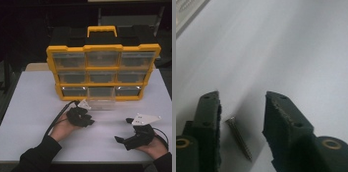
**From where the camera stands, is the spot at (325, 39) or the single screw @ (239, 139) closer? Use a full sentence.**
In the comparison between the spot at (325, 39) and the single screw @ (239, 139), the closer to the camera is the single screw @ (239, 139).

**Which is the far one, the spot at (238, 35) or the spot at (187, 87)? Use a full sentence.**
Checking the spot at (238, 35) against the spot at (187, 87), the farther from the camera turns out to be the spot at (238, 35).

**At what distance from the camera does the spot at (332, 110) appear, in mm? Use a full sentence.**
From where the picture was taken, the spot at (332, 110) is about 137 millimeters away.

